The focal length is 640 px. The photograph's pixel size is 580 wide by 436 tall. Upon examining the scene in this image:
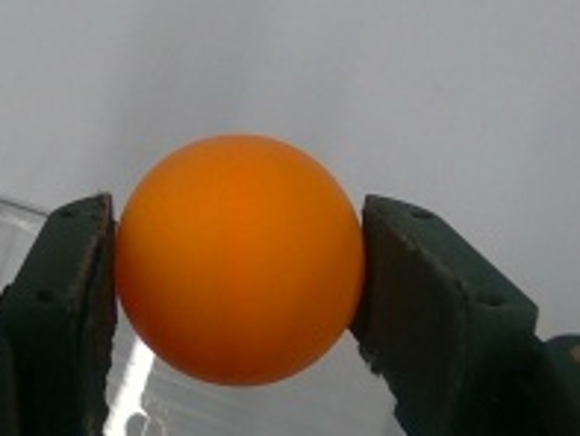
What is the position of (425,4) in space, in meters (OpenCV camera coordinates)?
(0.060, -0.097, 0.303)

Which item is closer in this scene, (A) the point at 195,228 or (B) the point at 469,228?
(A) the point at 195,228

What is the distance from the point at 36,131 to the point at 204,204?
0.919 ft

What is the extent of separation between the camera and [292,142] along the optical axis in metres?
0.303

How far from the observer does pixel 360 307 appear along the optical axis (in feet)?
0.319

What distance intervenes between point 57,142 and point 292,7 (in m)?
0.140

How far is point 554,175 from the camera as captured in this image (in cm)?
28.3

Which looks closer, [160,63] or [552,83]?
[552,83]

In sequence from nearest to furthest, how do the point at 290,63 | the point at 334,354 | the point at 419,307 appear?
the point at 419,307 → the point at 334,354 → the point at 290,63

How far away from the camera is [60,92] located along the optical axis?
33.0cm

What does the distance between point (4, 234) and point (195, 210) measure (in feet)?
0.903

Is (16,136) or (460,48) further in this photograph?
(16,136)

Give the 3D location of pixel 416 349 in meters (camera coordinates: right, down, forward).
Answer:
(0.015, 0.016, 0.082)

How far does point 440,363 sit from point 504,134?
0.758ft

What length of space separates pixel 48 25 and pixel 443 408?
32.9cm

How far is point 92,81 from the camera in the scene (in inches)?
12.91

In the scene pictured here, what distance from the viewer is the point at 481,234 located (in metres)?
0.284

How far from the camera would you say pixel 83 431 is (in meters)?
0.070

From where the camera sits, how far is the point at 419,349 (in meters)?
0.081

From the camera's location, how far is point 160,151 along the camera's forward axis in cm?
31.4

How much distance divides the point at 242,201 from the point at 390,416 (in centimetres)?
21.6

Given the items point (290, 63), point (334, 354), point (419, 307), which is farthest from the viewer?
point (290, 63)

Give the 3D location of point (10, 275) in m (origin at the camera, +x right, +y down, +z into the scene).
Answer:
(-0.145, 0.030, 0.315)
